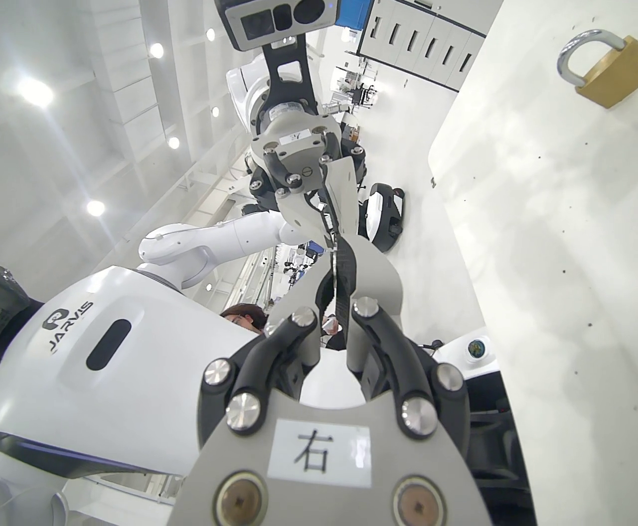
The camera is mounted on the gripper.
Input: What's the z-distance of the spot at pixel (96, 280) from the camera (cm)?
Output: I'd say 34 centimetres.
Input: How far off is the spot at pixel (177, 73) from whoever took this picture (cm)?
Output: Roughly 350 centimetres from the viewpoint.
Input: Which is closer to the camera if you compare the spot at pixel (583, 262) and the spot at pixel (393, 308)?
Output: The spot at pixel (393, 308) is closer to the camera.
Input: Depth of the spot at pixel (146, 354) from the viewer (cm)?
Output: Around 30 centimetres.
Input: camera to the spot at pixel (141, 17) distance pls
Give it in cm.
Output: Maybe 266 centimetres.
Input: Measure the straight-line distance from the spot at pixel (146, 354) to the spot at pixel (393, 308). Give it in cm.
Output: The distance is about 36 centimetres.
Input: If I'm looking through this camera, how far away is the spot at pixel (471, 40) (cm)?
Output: Close to 140 centimetres.
